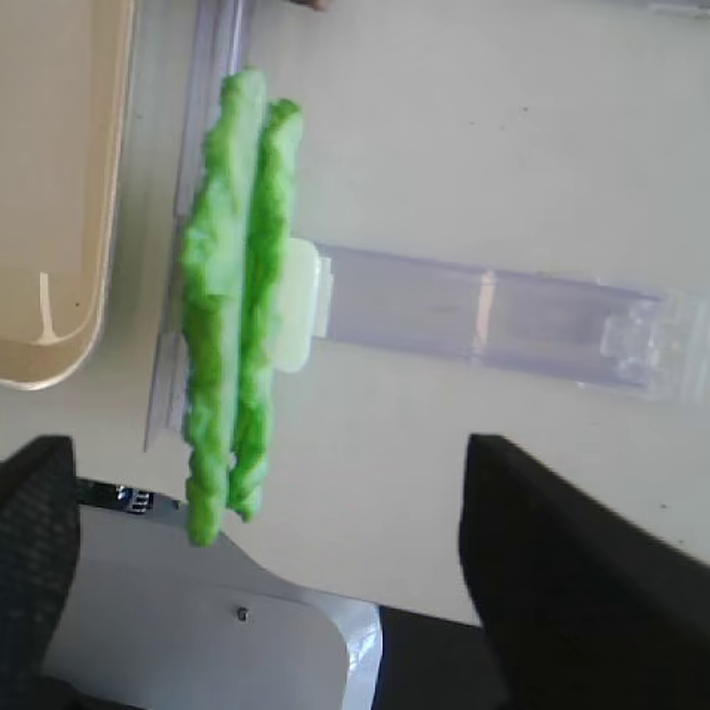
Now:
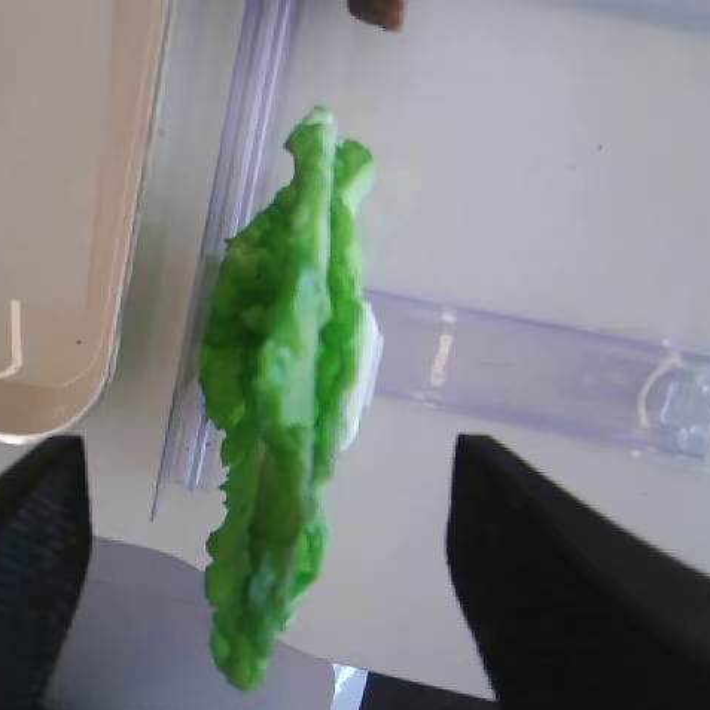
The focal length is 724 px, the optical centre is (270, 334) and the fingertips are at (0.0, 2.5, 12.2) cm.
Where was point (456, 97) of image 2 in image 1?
[389, 70]
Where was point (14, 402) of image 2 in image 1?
[24, 357]
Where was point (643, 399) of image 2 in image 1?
[583, 334]
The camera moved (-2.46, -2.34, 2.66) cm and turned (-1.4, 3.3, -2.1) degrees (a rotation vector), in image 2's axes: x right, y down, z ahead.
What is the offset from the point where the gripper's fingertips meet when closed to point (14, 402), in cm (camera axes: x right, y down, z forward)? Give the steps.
In image 1: (24, 357)
Lens distortion: small
Corrected for the turn = (24, 357) rotated by (1.4, -3.3, 2.1) degrees = (-24, 330)
Disparity in y = 330 - 402 = -72 px
Pixels from centre = 330 - 334 = -4 px
Depth = (focal length × move down - pixels from centre × move ahead) / disparity = (724 × (-2.34) - (-4) × 2.66) / (-72) = (-1694.16 - (-10.64)) / (-72) = -1683.52 / (-72) = 23.4 cm
Right of the camera = (x - centre x) × depth / focal length = (14 - 270) × 23.4 / 724 = -8.3 cm
Down from the camera = (y - centre y) × depth / focal length = (402 - 334) × 23.4 / 724 = 2.2 cm
From the fingertips = (right, down, depth) - fingertips = (-8.3, 2.2, 23.4) - (0.0, 2.5, 12.2) = (-8.3, -0.3, 11.2) cm
Is that point where the fingertips would close? no
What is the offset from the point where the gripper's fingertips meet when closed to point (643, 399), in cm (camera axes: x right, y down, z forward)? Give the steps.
In image 1: (583, 334)
Lens distortion: small
Corrected for the turn = (583, 334) rotated by (1.4, -3.3, 2.1) degrees = (535, 327)
Disparity in x = 535 - 643 = -108 px
Pixels from centre = 535 - 270 = 265 px
Depth = (focal length × move right - pixels from centre × move ahead) / disparity = (724 × (-2.46) - 265 × 2.66) / (-108) = (-1781.04 - 704.9) / (-108) = -2485.94 / (-108) = 23.0 cm
Right of the camera ≈ 11.7 cm
Down from the camera ≈ 2.0 cm
From the fingertips = (right, down, depth) - fingertips = (11.7, 2.0, 23.0) - (0.0, 2.5, 12.2) = (11.7, -0.5, 10.8) cm
Is that point where the fingertips would close? no
